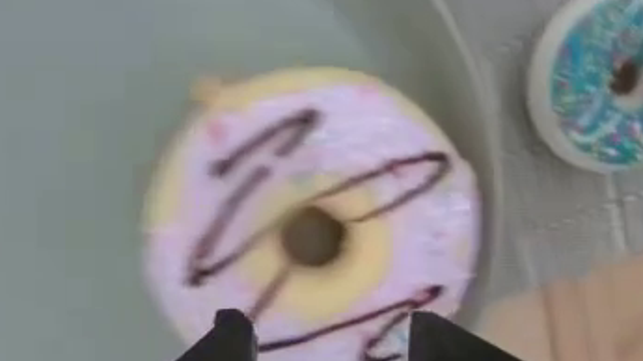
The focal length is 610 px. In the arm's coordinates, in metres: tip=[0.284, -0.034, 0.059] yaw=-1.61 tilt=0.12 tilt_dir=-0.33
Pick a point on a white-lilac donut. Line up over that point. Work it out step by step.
White-lilac donut: pixel (312, 237)
Spot straight below the gripper: (315, 273)
Error right in the picture ≈ -0.001 m
Error up in the picture ≈ 0.008 m
Picture right, in the arm's axes = (cos(yaw), sin(yaw)) = (cos(-1.61), sin(-1.61)) = (-0.039, -0.999)
Picture up, in the arm's axes = (-sin(yaw), cos(yaw)) = (0.999, -0.039)
Move = error right · picture right + error up · picture up = -0.001 · (-0.039, -0.999) + 0.008 · (0.999, -0.039) = (0.008, 0.001) m
Target = tip + move = (0.284, -0.034) + (0.008, 0.001) = (0.292, -0.033) m
Distance to move = √(0.008² + 0.001²) = 0.008 m
Lined up before the move (within 0.02 m)? 0.008 < 0.02, so yes
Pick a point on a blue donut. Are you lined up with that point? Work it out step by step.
Blue donut: pixel (625, 73)
Spot straight below the gripper: (315, 273)
Error right in the picture ≈ 0.081 m
Error up in the picture ≈ 0.046 m
Picture right, in the arm's axes = (cos(yaw), sin(yaw)) = (cos(-1.61), sin(-1.61)) = (-0.039, -0.999)
Picture up, in the arm's axes = (-sin(yaw), cos(yaw)) = (0.999, -0.039)
Move = error right · picture right + error up · picture up = 0.081 · (-0.039, -0.999) + 0.046 · (0.999, -0.039) = (0.043, -0.083) m
Target = tip + move = (0.284, -0.034) + (0.043, -0.083) = (0.327, -0.117) m
Distance to move = √(0.043² + (-0.083)²) = 0.093 m
Lined up (within 0.02 m)? 0.093 ≥ 0.02, so no
